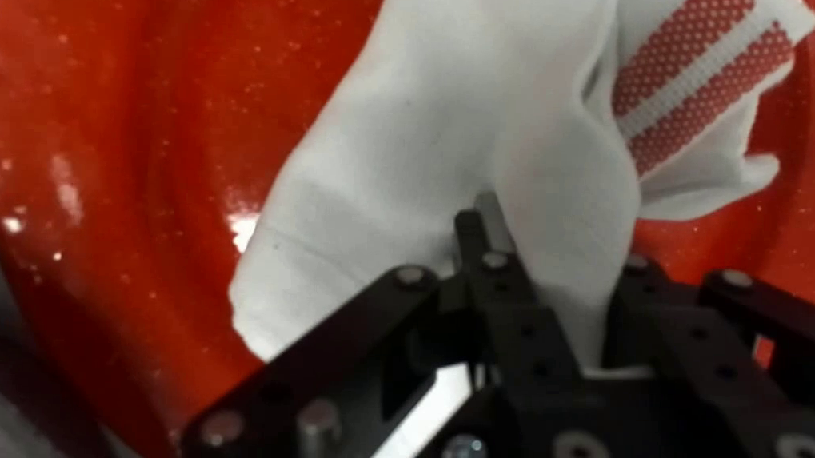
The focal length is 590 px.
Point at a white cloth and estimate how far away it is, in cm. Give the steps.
Position in the image: (458, 99)
Edges: (371, 32), (690, 219)
Apparent span = √((690 - 371)² + (219 - 32)²) = 370 px
True span ≈ 10.2 cm
Distance = focal length · true span / apparent span = 590 · 10.2 / 370 = 16.3 cm
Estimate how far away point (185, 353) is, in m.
0.17
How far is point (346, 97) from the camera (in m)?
0.15
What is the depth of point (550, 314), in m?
0.10
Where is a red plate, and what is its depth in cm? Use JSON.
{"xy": [185, 89], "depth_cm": 15.7}
